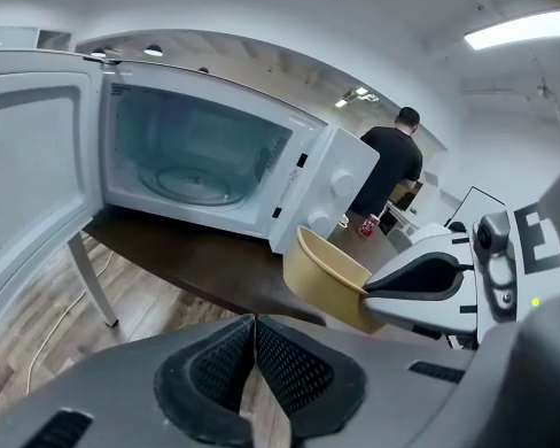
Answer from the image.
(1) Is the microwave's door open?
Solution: Yes, the microwave's door is open.
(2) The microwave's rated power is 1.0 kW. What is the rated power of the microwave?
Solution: 1.0 kW
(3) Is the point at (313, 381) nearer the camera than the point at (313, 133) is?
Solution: Yes
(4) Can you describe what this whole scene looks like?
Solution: A white microwave stands open on a dark tabletop, and a robotic gripper holds a tan container in front of it. In the background, a person in a dark T-shirt stands with their back mostly to the camera. The room has white walls, ceiling lights and a wood-look floor.
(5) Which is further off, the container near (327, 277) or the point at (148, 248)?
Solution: The point at (148, 248)
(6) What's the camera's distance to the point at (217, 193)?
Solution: Approximately 357 mm
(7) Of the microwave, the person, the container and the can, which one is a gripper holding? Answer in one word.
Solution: Container
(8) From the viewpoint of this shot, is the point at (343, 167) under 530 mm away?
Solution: Yes
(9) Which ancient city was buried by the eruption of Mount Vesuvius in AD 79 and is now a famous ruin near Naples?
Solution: Pompeii
